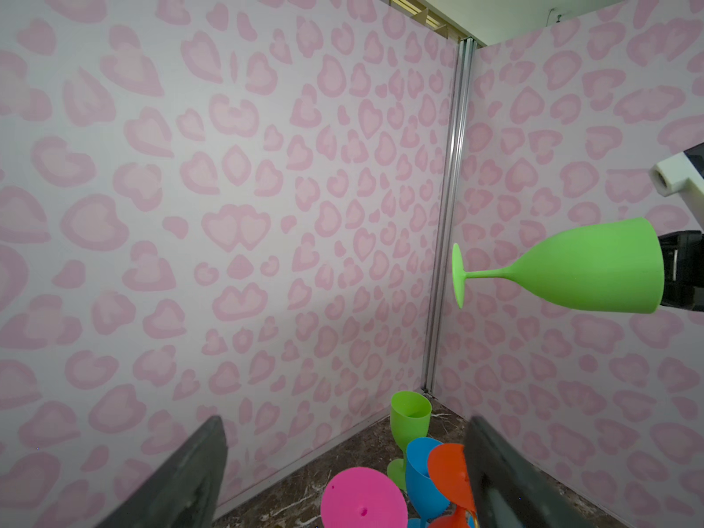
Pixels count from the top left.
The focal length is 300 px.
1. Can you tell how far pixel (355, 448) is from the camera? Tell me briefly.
It's about 71.0 centimetres away.
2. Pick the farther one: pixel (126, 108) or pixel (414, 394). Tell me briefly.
Pixel (414, 394) is further away.
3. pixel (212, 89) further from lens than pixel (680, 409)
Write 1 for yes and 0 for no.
0
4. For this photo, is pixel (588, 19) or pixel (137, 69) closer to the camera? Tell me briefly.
Closer: pixel (137, 69)
